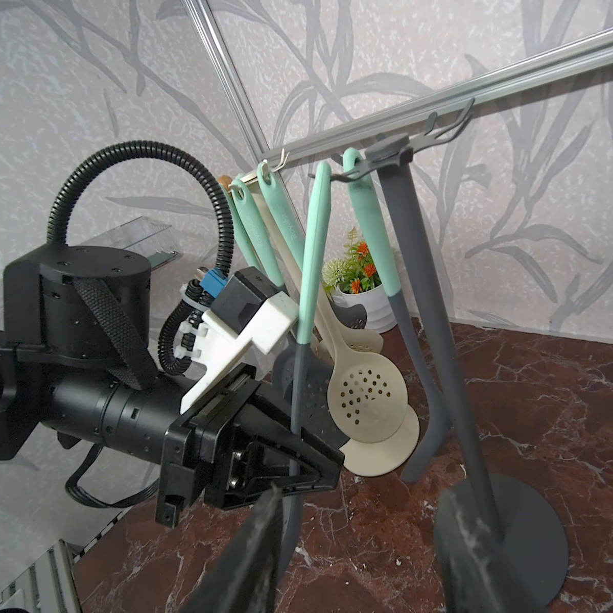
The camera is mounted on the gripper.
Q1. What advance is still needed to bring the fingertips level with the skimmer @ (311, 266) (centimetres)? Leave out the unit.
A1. 14.1

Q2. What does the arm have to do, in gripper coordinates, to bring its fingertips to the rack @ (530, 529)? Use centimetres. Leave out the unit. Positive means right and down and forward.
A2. [19.0, 28.6, 17.8]

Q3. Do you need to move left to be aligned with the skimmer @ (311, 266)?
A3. yep

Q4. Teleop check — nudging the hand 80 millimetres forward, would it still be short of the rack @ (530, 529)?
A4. yep

